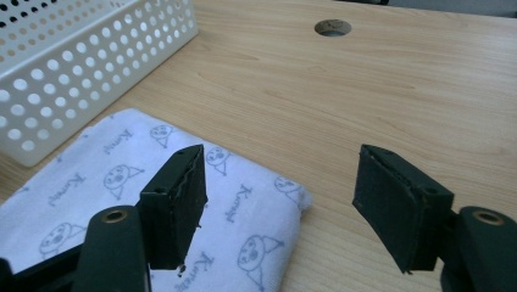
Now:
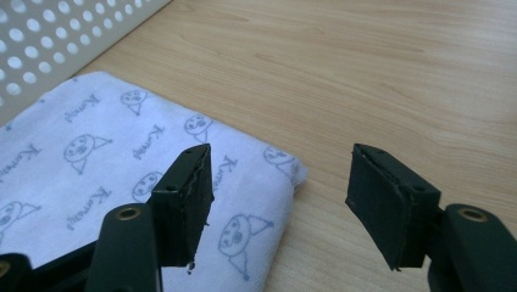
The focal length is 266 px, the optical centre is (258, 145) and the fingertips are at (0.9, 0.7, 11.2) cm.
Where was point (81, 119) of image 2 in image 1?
[117, 151]
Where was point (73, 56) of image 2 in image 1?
[106, 93]
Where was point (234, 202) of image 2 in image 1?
[250, 224]
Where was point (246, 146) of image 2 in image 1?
[260, 176]
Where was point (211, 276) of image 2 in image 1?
[232, 288]
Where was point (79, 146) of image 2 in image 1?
[117, 175]
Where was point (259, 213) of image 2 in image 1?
[271, 234]
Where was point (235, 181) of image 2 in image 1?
[251, 207]
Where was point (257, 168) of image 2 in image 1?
[270, 195]
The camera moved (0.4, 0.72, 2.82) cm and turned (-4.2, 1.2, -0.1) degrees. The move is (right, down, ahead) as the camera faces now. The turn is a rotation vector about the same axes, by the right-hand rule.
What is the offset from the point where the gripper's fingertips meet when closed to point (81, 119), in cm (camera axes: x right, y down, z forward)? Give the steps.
Same point in image 1: (117, 151)
Lens distortion: small
With the camera's turn undone = (117, 151) rotated by (4.2, -1.2, 0.1) degrees = (110, 131)
Parallax in x = 110 − 81 = 29 px
Pixels from centre = 110 − 258 = -148 px
Depth = (focal length × move right − pixels from centre × move ahead) / parallax = (266 × 0.4 − (-148) × 2.82) / 29 = (106.4 − (-417.36)) / 29 = 523.76 / 29 = 18.1 cm
Right of the camera = (x − centre x) × depth / focal length = (81 − 258) × 18.1 / 266 = -12.0 cm
Down from the camera = (y − centre y) × depth / focal length = (119 − 145) × 18.1 / 266 = -1.8 cm
From the fingertips = (right, down, depth) − fingertips = (-12.0, -1.8, 18.1) − (0.9, 0.7, 11.2) = (-12.9, -2.5, 6.9) cm
Between the fingers? no
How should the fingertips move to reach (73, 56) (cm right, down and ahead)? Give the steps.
Same point in image 1: (106, 93)
Lens distortion: small
With the camera's turn undone = (106, 93) rotated by (4.2, -1.2, 0.1) degrees = (96, 71)
Parallax in x = 96 − 73 = 23 px
Pixels from centre = 96 − 258 = -162 px
Depth = (focal length × move right − pixels from centre × move ahead) / parallax = (266 × 0.4 − (-162) × 2.82) / 23 = (106.4 − (-456.84)) / 23 = 563.24 / 23 = 24.5 cm
Right of the camera ≈ -17.2 cm
Down from the camera ≈ -8.3 cm
From the fingertips = (right, down, depth) − fingertips = (-17.2, -8.3, 24.5) − (0.9, 0.7, 11.2) = (-18.1, -9.0, 13.3) cm
Between the fingers? no
